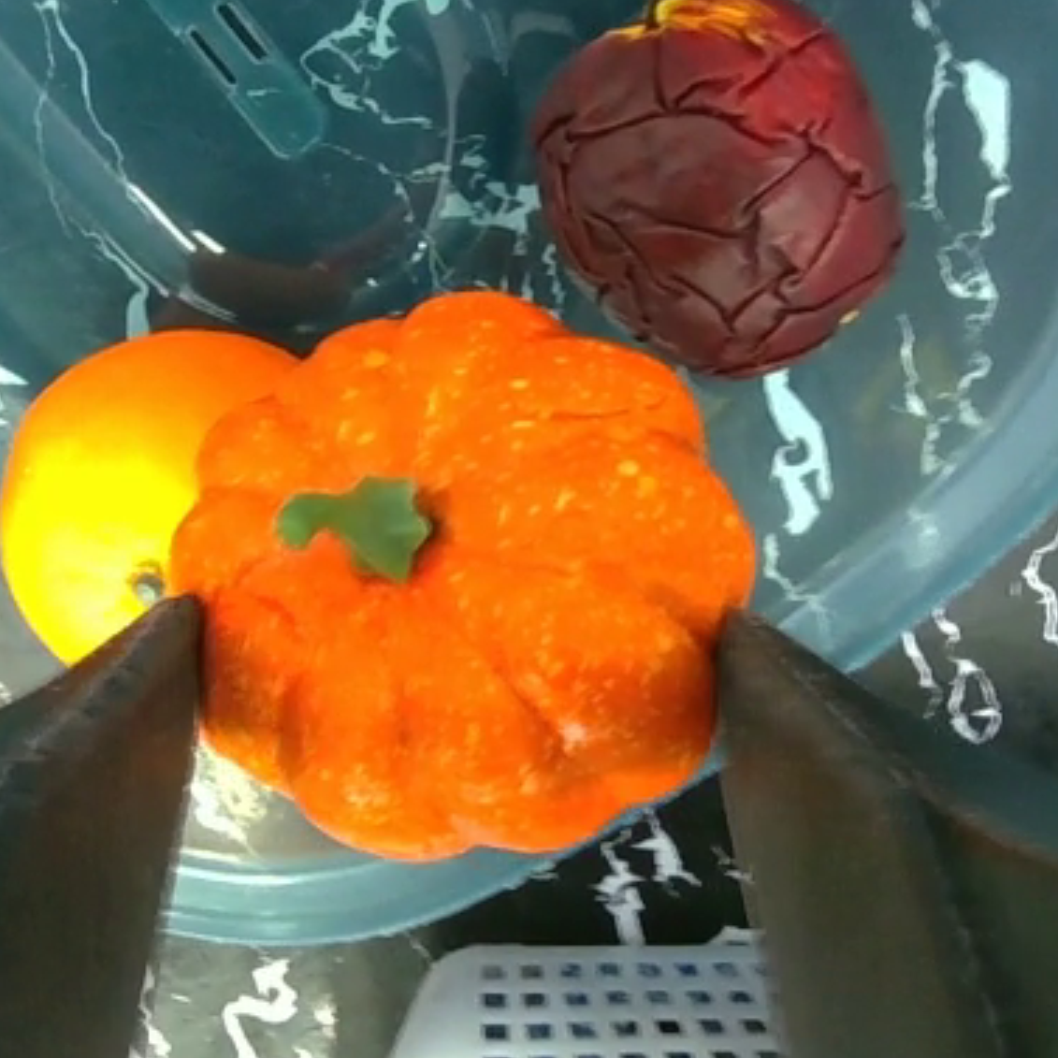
Operator: Which way would a fan aimed from the orange toy pumpkin at the orange round fruit at pixel 85,478 push the air, right or left as seen by the camera?
Robot: left
Operator: Would the orange round fruit at pixel 85,478 sit on the right once the photo is rotated through 180 degrees?
Robot: yes
Operator: In a depth visualization where nearer surfaces are drawn brighter, which would appear darker, the orange toy pumpkin or the orange round fruit at pixel 85,478?
Robot: the orange round fruit
Operator: After rotating the image 360 degrees, does the dark red fruit at pixel 717,169 appear to the left of the orange toy pumpkin?
Robot: no
